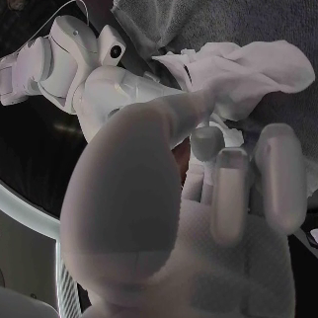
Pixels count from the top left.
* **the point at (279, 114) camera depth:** 7.7 cm
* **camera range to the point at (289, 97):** 5.7 cm
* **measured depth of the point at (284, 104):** 6.5 cm
